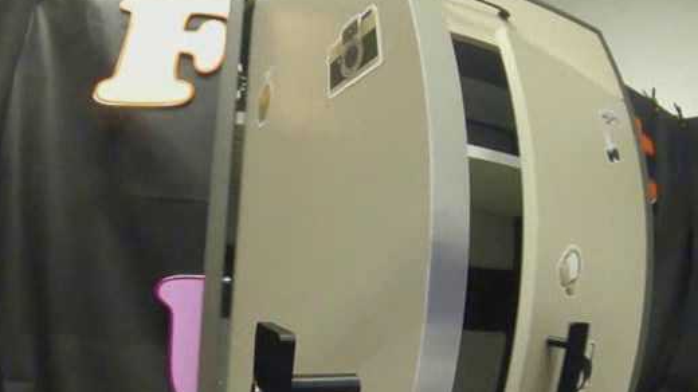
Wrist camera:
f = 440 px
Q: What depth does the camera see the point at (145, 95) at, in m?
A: The camera is 0.675 meters from the point at (145, 95).
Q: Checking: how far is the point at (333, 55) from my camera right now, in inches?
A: The camera is 8.0 inches from the point at (333, 55).
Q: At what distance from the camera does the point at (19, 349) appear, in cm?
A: It's about 49.3 centimeters away.
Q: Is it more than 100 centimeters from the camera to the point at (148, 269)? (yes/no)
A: no
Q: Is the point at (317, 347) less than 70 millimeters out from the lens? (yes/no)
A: no
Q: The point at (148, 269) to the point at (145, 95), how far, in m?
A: About 0.345 meters.
